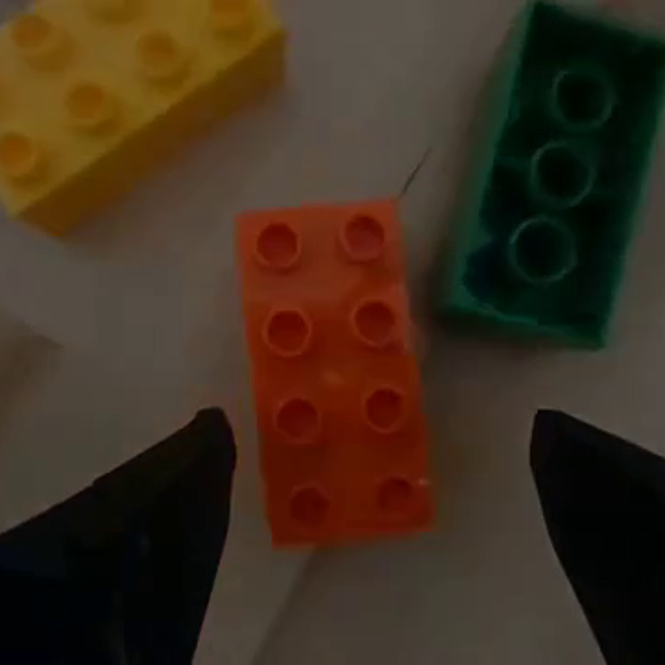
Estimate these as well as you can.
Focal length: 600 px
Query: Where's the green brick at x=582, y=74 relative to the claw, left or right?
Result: Right.
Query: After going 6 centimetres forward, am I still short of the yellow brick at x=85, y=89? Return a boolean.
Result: False
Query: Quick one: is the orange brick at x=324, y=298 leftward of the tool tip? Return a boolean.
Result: True
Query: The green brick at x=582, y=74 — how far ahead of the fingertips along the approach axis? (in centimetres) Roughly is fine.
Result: Approximately 3 centimetres.
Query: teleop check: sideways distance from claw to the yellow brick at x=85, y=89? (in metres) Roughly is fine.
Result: Left by 0.06 metres.
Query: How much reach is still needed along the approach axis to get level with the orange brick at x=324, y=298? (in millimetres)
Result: Approximately 12 millimetres.
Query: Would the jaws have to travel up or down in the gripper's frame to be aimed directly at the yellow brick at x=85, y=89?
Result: Up.
